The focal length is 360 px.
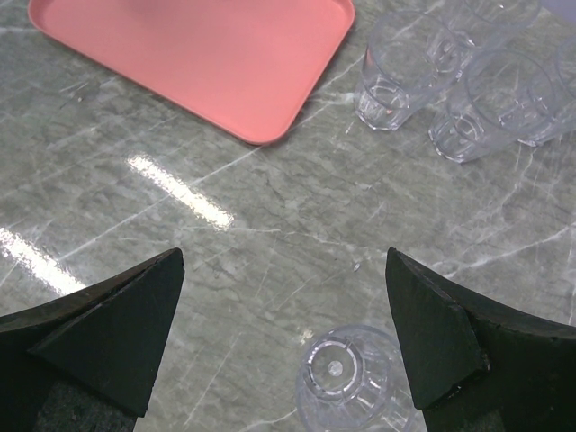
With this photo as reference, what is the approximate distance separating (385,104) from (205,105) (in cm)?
18.5

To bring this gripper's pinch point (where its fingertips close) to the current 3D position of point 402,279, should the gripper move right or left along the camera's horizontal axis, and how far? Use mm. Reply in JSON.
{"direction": "right", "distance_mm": 43}

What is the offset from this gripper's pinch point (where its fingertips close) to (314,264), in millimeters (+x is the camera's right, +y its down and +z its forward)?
(24, 30, 194)

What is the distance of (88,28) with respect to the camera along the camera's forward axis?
38.0 cm

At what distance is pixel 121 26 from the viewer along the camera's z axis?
38.4 centimetres

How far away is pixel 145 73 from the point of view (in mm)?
373

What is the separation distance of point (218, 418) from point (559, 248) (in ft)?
1.245

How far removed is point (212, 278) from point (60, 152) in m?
0.197

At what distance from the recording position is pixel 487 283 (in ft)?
1.163

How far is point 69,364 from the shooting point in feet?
0.251

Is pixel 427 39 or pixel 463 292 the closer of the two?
pixel 463 292

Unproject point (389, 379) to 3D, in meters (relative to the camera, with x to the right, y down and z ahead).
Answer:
(0.086, 0.151, 0.323)

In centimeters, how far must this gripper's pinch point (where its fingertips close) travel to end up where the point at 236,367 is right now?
20.8

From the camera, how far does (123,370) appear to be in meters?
0.099

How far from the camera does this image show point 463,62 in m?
0.416

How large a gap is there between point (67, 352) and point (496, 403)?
0.089m

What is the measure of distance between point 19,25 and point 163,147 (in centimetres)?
21.1

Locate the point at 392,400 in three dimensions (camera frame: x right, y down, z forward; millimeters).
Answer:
(89, 170, 319)

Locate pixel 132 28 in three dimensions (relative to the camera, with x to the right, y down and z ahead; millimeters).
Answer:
(-178, -204, 385)

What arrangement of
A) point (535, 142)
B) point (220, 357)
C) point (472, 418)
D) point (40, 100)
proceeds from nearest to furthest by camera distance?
1. point (472, 418)
2. point (220, 357)
3. point (40, 100)
4. point (535, 142)

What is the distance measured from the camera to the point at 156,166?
0.352 meters

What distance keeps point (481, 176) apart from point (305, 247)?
210mm

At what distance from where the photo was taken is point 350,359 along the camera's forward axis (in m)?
0.323

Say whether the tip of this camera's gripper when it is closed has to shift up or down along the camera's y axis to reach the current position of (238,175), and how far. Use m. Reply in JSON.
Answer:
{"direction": "up", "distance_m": 0.057}

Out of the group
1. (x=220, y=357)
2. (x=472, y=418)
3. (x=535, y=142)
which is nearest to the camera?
(x=472, y=418)

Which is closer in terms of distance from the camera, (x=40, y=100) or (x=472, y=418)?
(x=472, y=418)

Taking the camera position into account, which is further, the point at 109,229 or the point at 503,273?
the point at 503,273
